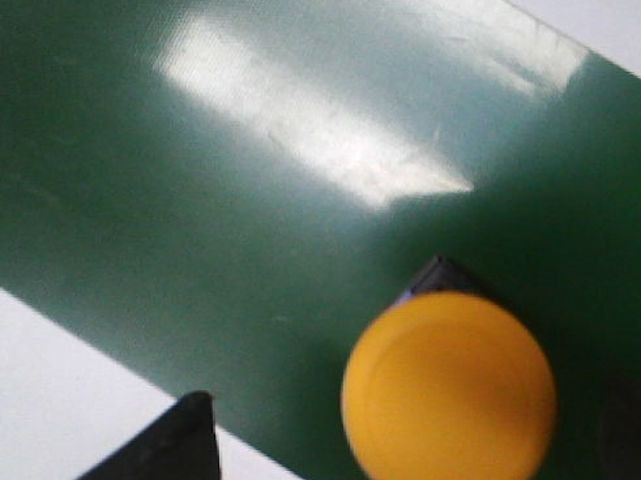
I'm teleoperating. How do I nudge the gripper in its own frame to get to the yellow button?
Right: 6 mm, up: 12 mm and back: 6 mm
